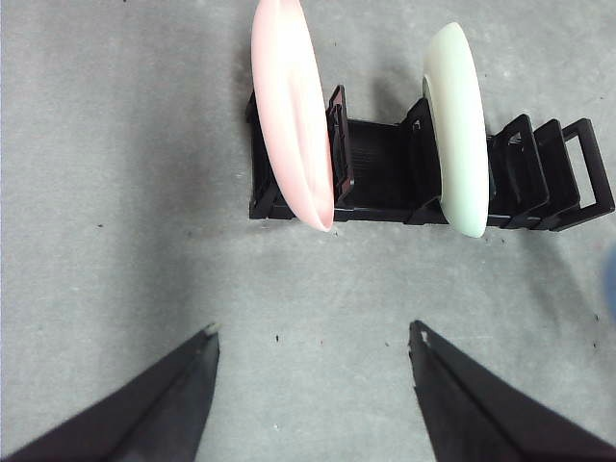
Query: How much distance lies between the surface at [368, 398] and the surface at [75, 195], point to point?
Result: ~12.3 inches
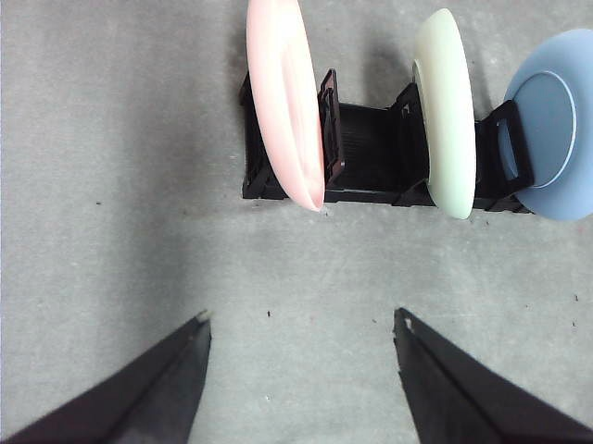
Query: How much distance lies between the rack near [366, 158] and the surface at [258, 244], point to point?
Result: ~6.3 inches
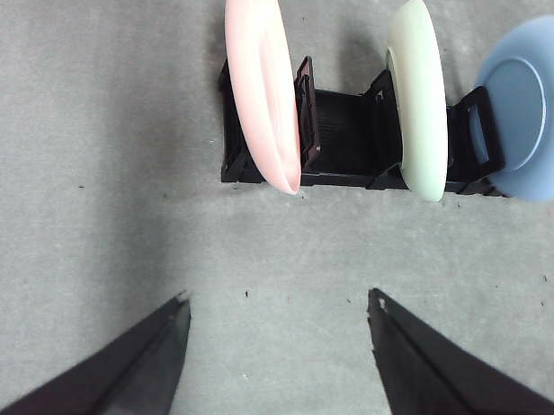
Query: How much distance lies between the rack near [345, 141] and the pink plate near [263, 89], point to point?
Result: ~8.1 inches
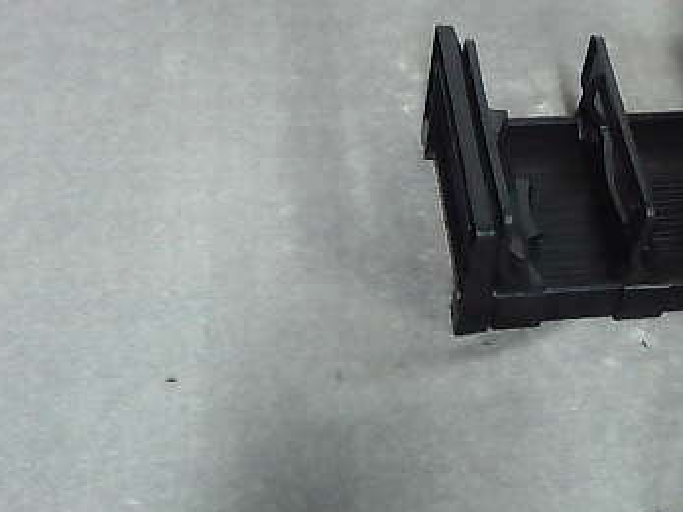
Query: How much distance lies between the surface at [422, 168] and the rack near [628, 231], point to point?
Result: ~4.8 inches
